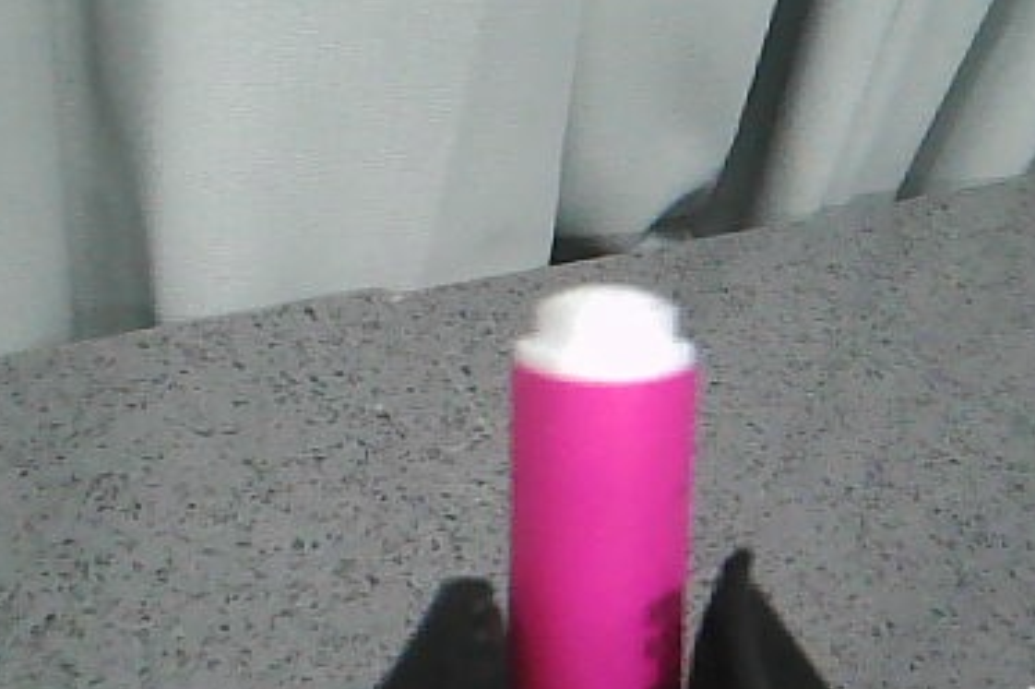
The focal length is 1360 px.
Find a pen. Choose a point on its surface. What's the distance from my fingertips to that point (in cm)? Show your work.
Where the fingertips would meet: pixel (603, 681), depth ≈ 11.6 cm
Pen: pixel (601, 518), depth ≈ 9.5 cm
Forward = object depth - fingertip depth = 9.5 - 11.6 = -2.1 cm
Right of the fingertips ≈ 0.0 cm
Down from the fingertips ≈ -1.7 cm
Straight-line distance = sqrt(forward^2 + right^2 + down^2) = sqrt((-2.1)^2 + 0.0^2 + (-1.7)^2) = 2.7 cm
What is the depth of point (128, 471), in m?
0.322
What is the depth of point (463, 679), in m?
0.092
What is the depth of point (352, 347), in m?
0.375
